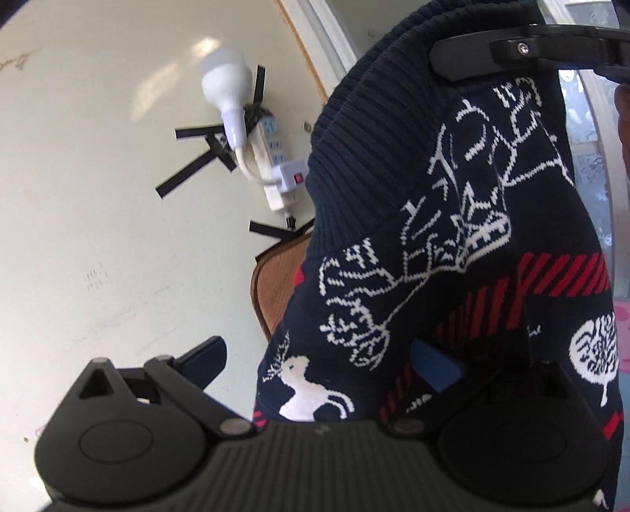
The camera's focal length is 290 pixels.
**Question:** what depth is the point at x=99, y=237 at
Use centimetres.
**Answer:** 25.1

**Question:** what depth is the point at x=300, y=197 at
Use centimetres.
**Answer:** 45.3

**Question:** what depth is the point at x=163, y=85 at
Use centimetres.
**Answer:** 29.9

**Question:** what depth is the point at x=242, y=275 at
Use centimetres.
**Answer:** 37.4

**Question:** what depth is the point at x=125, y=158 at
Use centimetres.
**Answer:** 27.1

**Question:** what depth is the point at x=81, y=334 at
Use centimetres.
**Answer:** 22.7

